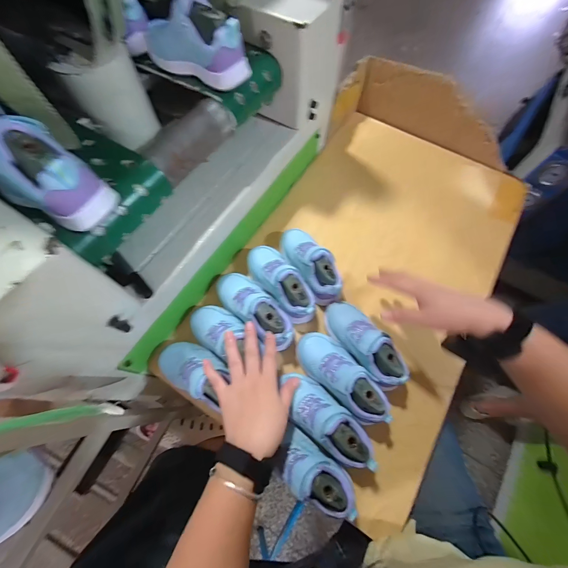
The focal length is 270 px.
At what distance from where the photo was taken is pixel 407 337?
0.504 meters

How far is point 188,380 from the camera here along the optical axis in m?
0.410

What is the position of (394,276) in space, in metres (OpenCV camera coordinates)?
(0.172, -0.011, 0.428)

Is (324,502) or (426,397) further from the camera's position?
(426,397)

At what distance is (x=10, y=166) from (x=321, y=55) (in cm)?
46.9

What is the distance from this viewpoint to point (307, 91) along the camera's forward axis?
0.487m

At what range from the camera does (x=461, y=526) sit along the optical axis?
0.396m

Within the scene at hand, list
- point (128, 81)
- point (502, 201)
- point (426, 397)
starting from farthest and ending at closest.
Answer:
point (502, 201) > point (426, 397) > point (128, 81)

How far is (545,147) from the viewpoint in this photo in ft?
3.002

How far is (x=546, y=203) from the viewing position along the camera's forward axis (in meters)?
0.972

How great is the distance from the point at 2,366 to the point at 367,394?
0.409 m

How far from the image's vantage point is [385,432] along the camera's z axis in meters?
0.449

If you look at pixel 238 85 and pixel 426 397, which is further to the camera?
pixel 426 397

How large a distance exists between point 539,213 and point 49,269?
1.403 metres

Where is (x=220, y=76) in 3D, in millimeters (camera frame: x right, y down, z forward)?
(-89, -292, 386)

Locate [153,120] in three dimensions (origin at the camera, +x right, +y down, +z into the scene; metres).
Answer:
(-0.215, -0.270, 0.451)

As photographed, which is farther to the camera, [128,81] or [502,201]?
[502,201]

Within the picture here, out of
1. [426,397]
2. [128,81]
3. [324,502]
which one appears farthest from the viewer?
[426,397]

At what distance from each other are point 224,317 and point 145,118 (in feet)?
1.132

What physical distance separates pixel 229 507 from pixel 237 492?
15mm

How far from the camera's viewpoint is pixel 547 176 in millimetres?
866

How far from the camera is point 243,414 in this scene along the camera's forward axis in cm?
35.3

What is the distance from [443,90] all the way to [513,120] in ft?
3.980
